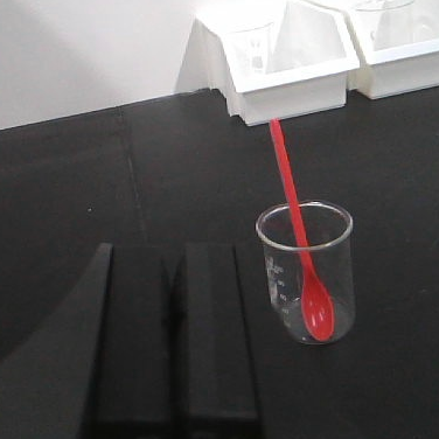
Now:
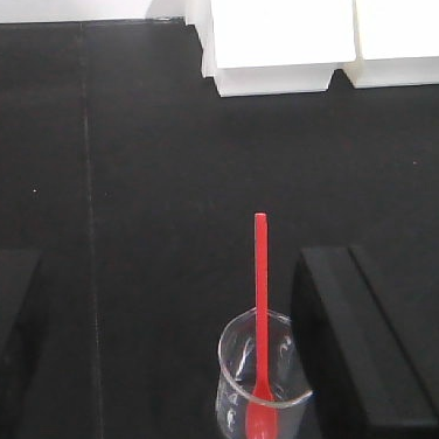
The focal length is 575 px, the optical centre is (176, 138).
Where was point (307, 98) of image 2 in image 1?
[327, 114]
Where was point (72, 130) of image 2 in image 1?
[119, 169]
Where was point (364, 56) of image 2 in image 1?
[369, 62]
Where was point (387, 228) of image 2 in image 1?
[419, 179]
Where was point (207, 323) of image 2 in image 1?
[258, 266]
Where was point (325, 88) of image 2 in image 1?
[342, 103]
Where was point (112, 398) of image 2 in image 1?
hidden
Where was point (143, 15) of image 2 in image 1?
[171, 92]
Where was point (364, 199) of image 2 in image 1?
[394, 164]
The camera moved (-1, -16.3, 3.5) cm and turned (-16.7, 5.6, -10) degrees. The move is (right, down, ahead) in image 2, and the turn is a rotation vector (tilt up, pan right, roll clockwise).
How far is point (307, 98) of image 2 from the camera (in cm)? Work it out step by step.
Same point in image 1: (327, 114)
Lens distortion: small
Without the rotation = (327, 114) rotated by (16.7, -5.6, 10) degrees = (291, -35)
Parallax in y = -35 - 98 = -133 px
Pixels from centre = -35 - 138 = -173 px
Depth = (focal length * move down - pixels from centre * move ahead) / parallax = (575 * (-16.3) - (-173) * 3.5) / (-133) = (-9372.5 - (-605.5)) / (-133) = -8767 / (-133) = 65.9 cm
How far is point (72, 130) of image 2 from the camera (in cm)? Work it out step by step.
Same point in image 1: (119, 169)
Lens distortion: small
Without the rotation = (119, 169) rotated by (16.7, -5.6, 10) degrees = (69, -18)
Parallax in y = -18 - 130 = -148 px
Pixels from centre = -18 - 138 = -156 px
Depth = (focal length * move down - pixels from centre * move ahead) / parallax = (575 * (-16.3) - (-156) * 3.5) / (-148) = (-9372.5 - (-546)) / (-148) = -8826.5 / (-148) = 59.6 cm
